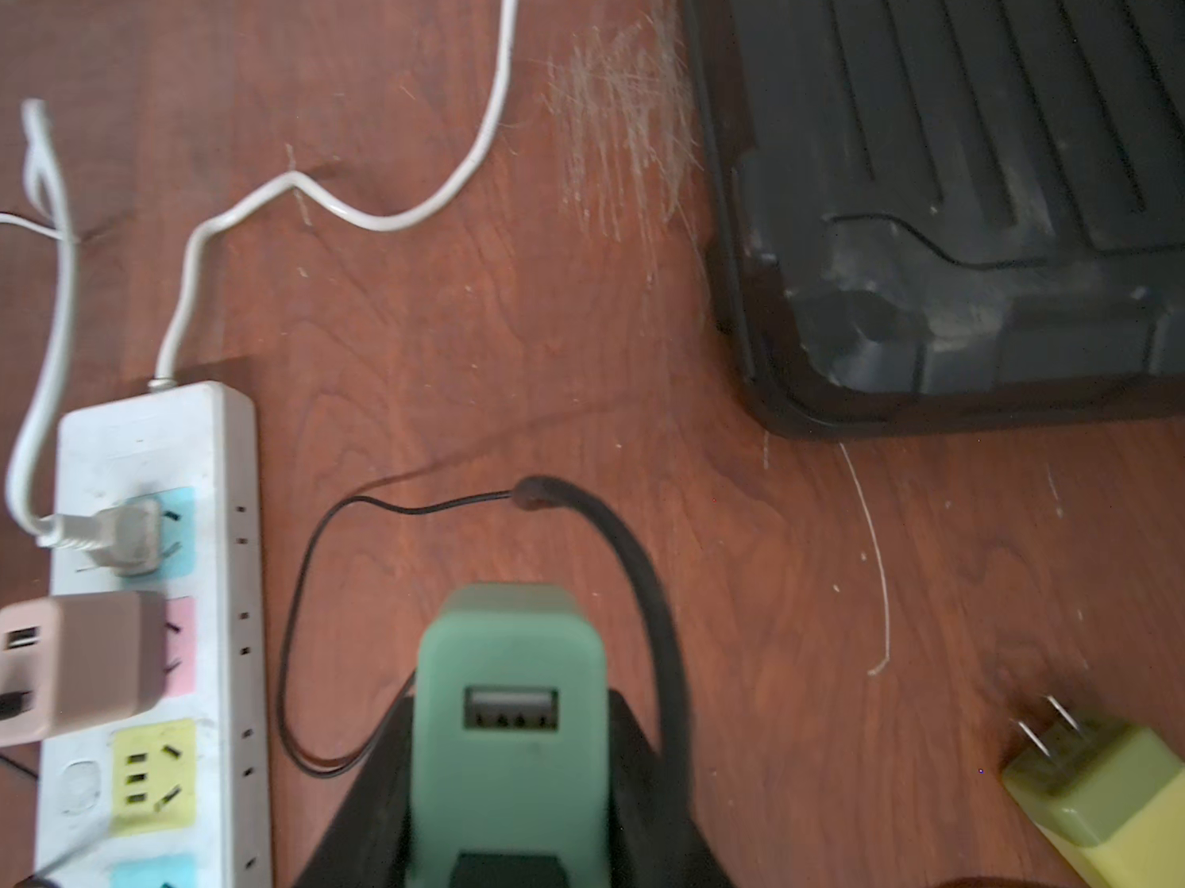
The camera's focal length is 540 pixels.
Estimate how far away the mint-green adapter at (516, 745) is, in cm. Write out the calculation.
True span: about 2.6 cm
Opposite edges: (412, 745), (607, 745)
Apparent span = 607 - 412 = 195 px
Depth = focal length * true span / apparent span = 540 * 2.6 / 195 = 7.2 cm
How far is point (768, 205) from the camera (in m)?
0.172
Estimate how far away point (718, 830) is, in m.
0.195
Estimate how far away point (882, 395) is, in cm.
15.5
